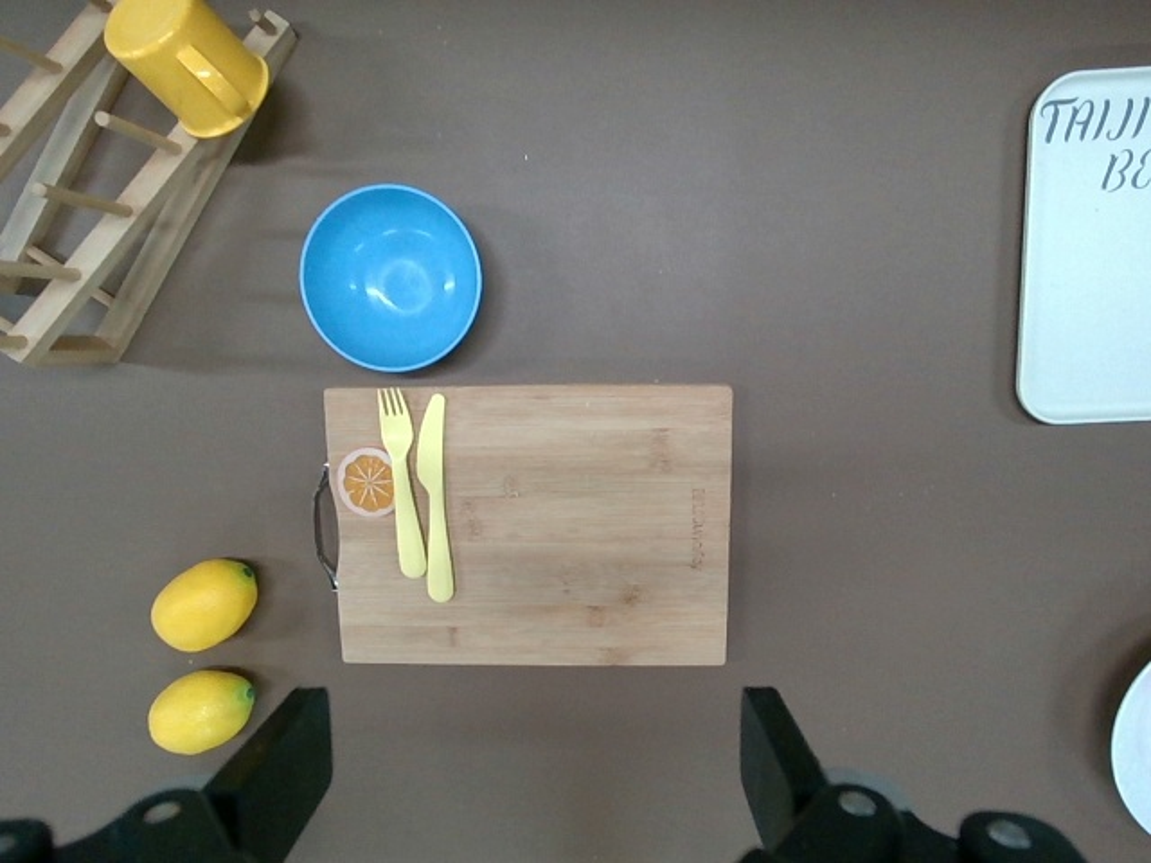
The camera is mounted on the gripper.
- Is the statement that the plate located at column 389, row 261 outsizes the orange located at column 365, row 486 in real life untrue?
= no
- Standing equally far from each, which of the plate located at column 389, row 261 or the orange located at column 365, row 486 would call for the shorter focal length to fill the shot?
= the plate
